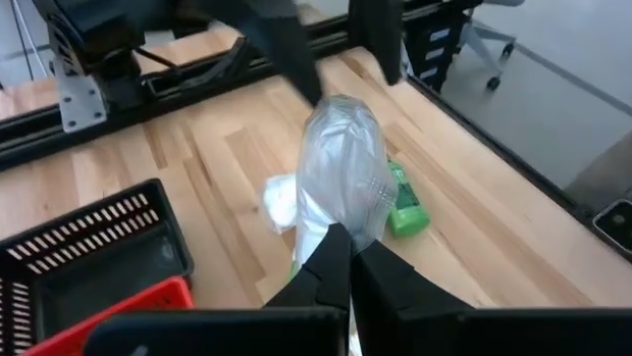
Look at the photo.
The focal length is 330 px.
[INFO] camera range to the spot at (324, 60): 524 mm
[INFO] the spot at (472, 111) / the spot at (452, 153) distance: 1419 mm
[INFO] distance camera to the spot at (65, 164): 398 mm
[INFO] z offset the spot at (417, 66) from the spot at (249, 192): 273 mm
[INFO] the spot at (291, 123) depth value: 437 mm
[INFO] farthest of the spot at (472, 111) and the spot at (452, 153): the spot at (472, 111)
